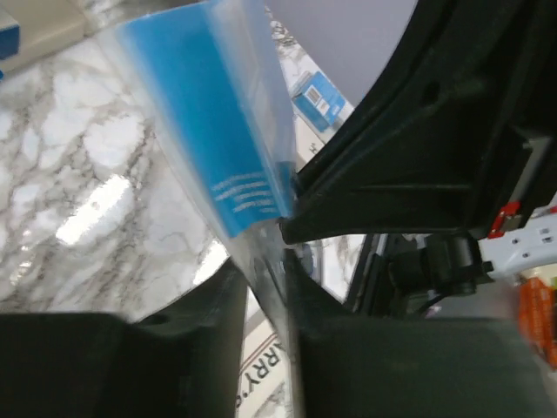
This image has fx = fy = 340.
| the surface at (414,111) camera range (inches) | 4.7 |
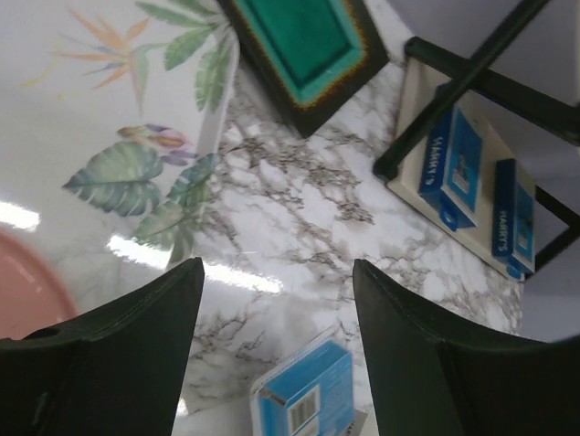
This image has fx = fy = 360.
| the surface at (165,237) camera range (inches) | 11.1 |
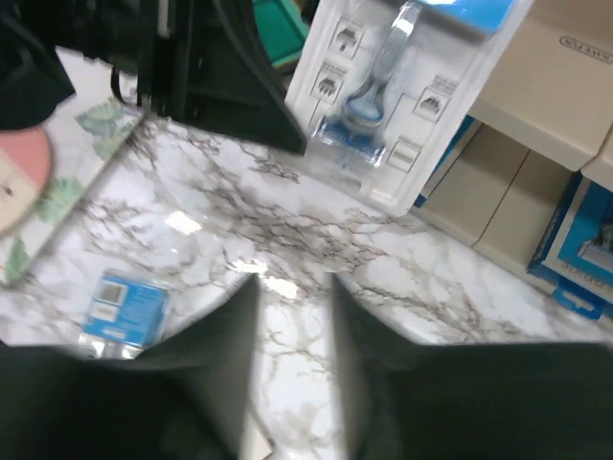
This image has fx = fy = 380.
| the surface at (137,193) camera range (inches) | 20.3 |
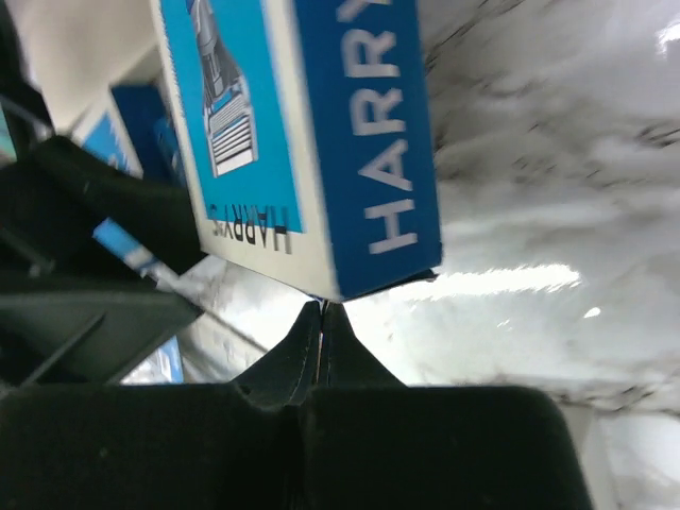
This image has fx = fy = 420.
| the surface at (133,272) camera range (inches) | 9.7 |
